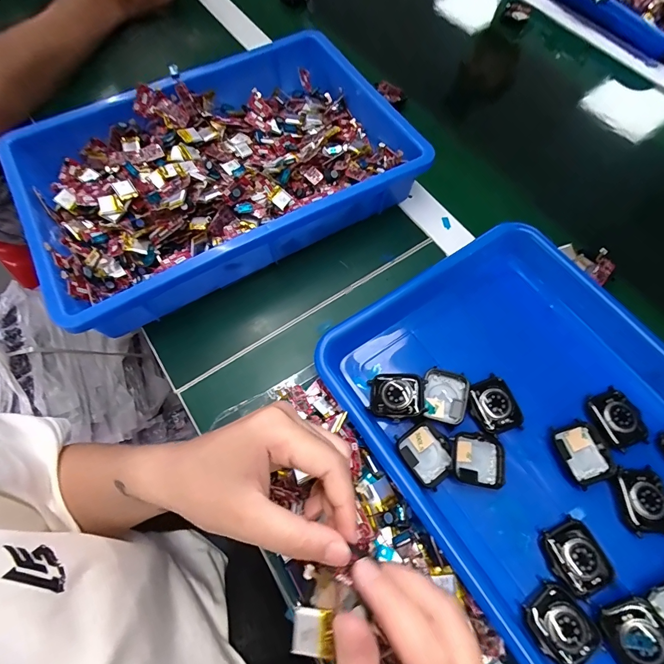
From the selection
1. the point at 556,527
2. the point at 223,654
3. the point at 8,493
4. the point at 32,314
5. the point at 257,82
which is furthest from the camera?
the point at 32,314

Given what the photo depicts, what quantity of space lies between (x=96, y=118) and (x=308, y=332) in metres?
0.326

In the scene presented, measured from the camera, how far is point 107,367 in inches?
29.87

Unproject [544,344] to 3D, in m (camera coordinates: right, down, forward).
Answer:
(0.204, 0.011, 0.354)

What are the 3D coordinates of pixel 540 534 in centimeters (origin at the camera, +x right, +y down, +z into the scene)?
(15.2, 14.6, 26.6)

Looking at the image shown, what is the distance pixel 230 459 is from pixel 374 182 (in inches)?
10.60

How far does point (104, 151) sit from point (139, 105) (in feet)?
0.223

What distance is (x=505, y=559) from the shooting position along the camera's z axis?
0.263 metres

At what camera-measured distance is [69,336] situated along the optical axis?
0.705m

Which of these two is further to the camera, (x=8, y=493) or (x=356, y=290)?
(x=356, y=290)

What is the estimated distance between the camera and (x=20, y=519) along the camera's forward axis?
9.31 inches

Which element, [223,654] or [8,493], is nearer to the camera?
[8,493]

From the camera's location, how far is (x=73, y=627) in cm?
19.5

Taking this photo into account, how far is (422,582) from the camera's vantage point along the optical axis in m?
0.180

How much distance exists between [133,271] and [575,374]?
436 millimetres

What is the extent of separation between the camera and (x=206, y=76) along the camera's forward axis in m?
0.417

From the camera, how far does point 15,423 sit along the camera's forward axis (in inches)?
11.86

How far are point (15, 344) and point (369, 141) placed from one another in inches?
28.21

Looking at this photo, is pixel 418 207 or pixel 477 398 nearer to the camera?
pixel 477 398

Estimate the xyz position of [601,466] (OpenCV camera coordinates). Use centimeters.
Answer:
(20.6, 10.2, 28.0)

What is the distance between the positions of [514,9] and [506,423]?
64.6 cm

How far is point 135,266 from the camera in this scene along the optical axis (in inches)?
14.39

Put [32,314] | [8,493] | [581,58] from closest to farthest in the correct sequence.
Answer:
1. [8,493]
2. [581,58]
3. [32,314]
